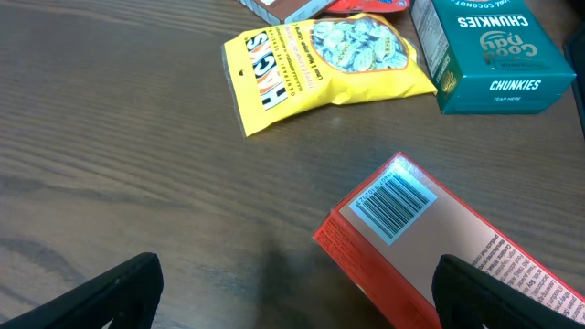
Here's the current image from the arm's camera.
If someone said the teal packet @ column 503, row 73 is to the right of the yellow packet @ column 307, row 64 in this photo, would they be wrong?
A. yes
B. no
B
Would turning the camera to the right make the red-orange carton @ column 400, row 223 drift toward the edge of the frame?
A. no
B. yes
A
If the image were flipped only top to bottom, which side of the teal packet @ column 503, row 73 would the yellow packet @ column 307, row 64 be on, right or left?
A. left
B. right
A
